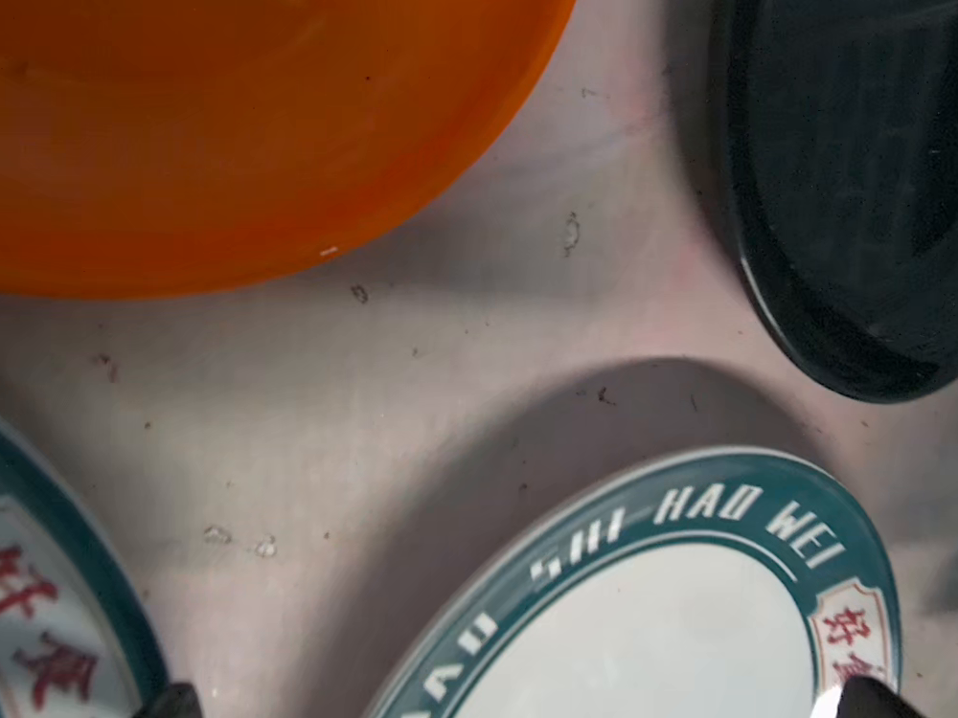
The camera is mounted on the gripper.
Prompt: side-to-side offset of the orange plate at column 90, row 2 from fingertips
[m] Use a full sentence.
Response: The off-center distance of the orange plate at column 90, row 2 from the gripper centerline is 0.061 metres left.

Prompt: Please report the left/right offset of the blue-patterned plate at column 608, row 707 from the gripper. [m] Use a full sentence.
Response: With respect to the gripper tips, the lateral displacement of the blue-patterned plate at column 608, row 707 is 0.022 metres right.

Prompt: How far left or right of the fingertips is the black plate at column 908, row 26? [m] Use a full sentence.
Response: The left/right displacement of the black plate at column 908, row 26 relative to the tool tip is 0.099 metres right.

Prompt: After a 0.02 metres push forward along its pointing axis, is the end effector still shy of the blue-patterned plate at column 608, row 707? (yes/no)
Response: yes

